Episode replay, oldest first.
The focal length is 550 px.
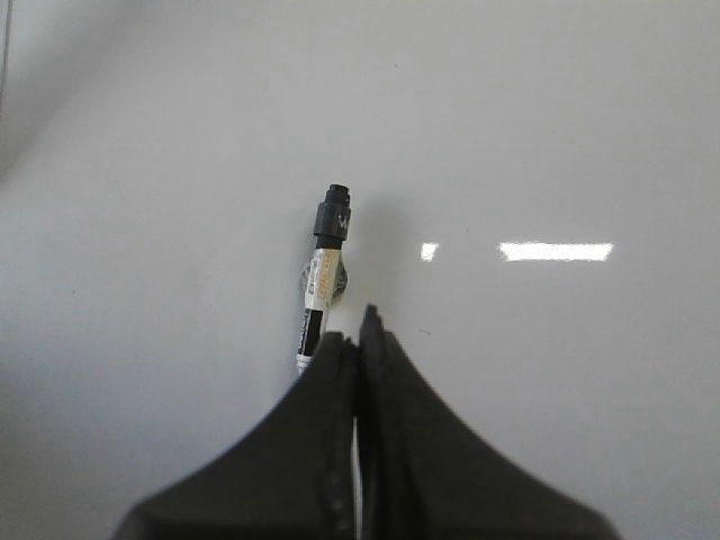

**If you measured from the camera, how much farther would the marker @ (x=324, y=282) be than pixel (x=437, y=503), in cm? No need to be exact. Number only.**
28

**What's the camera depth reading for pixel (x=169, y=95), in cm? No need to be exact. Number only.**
38

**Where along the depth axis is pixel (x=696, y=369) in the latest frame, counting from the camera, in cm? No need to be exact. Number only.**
35

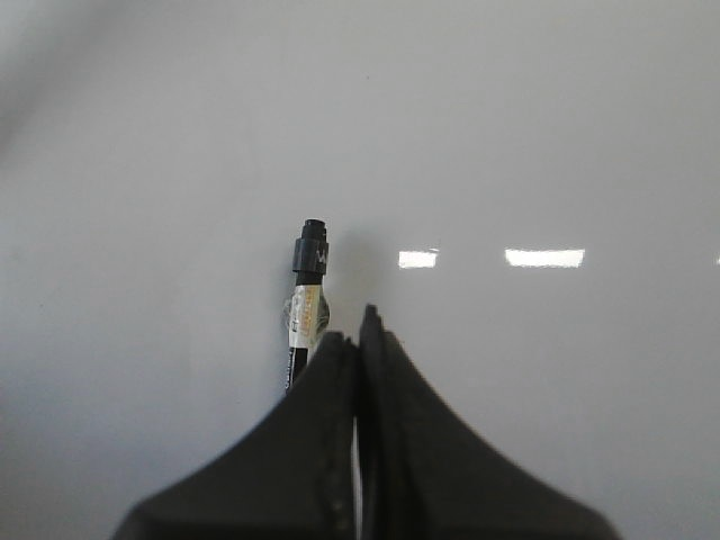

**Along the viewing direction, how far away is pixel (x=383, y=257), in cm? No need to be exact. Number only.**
37

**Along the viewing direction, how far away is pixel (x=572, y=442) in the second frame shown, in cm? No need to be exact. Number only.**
35

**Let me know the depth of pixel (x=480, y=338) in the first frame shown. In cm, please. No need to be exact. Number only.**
36

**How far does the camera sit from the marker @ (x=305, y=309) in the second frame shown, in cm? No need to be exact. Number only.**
34

